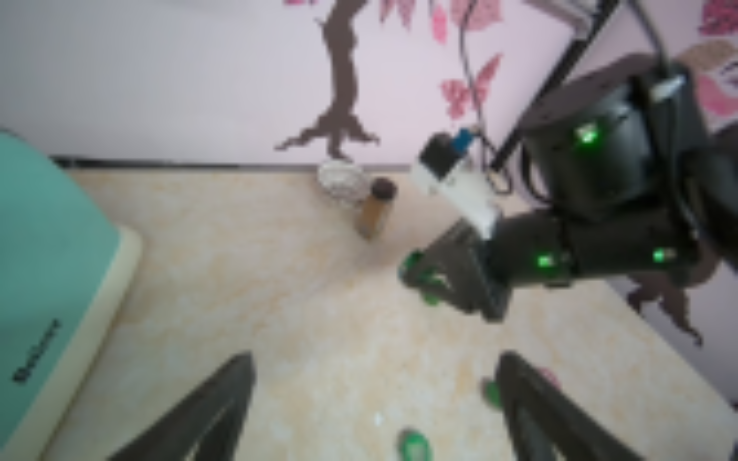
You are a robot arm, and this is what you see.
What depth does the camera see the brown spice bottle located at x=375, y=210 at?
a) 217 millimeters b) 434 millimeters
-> b
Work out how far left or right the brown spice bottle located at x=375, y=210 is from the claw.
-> right 6 millimeters
